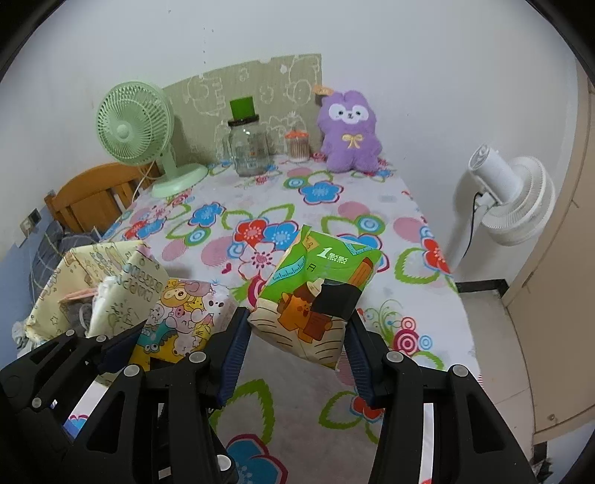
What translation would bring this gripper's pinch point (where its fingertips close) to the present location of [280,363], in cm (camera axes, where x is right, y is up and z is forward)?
(-1.5, -6.8, 7.4)

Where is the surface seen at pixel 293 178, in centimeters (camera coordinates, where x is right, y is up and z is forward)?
(-0.4, 16.5, 47.7)

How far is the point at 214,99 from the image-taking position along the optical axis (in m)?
0.499

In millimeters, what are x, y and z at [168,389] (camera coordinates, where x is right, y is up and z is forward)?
(-45, -47, 61)

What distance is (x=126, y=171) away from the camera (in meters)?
0.612

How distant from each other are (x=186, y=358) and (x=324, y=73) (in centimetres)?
62.4

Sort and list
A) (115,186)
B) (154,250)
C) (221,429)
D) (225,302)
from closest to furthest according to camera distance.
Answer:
(225,302)
(221,429)
(154,250)
(115,186)

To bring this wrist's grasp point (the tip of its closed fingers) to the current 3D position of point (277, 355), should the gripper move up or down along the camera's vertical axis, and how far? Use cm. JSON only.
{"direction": "down", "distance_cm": 6.2}

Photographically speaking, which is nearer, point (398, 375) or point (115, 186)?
point (398, 375)

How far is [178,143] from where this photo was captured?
58.9cm

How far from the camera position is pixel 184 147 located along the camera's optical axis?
60.0 cm

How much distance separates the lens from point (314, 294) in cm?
11.1

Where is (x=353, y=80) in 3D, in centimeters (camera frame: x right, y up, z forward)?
(14.7, 44.0, 44.2)

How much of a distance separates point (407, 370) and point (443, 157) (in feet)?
2.349

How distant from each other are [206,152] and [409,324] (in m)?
0.680

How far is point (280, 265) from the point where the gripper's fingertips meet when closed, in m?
0.032

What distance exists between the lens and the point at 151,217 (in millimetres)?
448

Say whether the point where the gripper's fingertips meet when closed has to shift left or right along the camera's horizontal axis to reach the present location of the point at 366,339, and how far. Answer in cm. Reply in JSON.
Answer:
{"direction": "right", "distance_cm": 2.9}

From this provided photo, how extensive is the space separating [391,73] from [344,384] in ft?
2.147

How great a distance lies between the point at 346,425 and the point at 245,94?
0.687 meters

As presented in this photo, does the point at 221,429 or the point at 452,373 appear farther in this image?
the point at 221,429

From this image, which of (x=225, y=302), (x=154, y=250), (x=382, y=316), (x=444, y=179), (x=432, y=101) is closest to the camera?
(x=225, y=302)

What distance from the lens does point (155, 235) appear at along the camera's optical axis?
39.0 centimetres

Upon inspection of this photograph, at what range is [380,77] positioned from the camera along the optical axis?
423 millimetres

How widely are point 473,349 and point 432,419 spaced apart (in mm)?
91

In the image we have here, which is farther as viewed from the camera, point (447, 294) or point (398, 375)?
point (447, 294)

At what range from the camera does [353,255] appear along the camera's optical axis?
11.9cm
